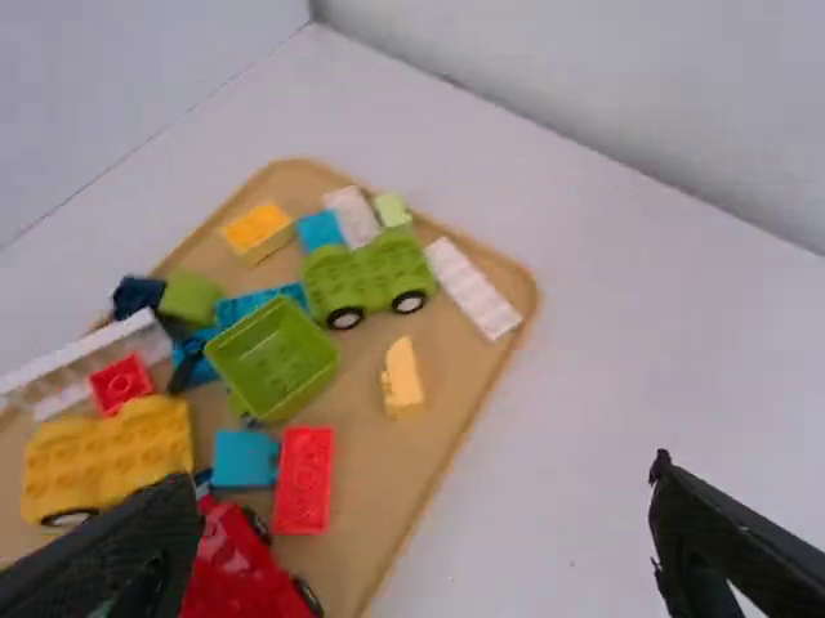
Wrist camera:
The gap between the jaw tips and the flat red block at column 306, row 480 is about 24.0 cm.
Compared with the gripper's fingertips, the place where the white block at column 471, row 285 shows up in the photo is higher.
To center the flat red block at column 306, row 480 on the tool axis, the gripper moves 7.4 cm left and 15.9 cm down.
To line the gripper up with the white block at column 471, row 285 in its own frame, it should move 3.6 cm right and 8.1 cm down.
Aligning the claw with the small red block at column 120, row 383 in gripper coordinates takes 20.1 cm left and 11.3 cm down.
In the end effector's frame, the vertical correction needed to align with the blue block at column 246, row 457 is 13.8 cm down.
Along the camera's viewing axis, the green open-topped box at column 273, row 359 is 33.7 cm out.
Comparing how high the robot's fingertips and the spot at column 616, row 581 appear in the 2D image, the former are higher.
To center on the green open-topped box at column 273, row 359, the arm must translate left.
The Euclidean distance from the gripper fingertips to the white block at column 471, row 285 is 30.6 cm.
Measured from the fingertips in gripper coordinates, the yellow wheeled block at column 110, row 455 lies 19.1 cm left, 13.8 cm down and 16.4 cm forward.
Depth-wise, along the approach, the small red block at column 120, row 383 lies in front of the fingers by 20.6 cm.
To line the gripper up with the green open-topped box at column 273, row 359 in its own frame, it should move 10.1 cm left and 10.3 cm down.
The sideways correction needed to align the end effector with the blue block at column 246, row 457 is 10.7 cm left.
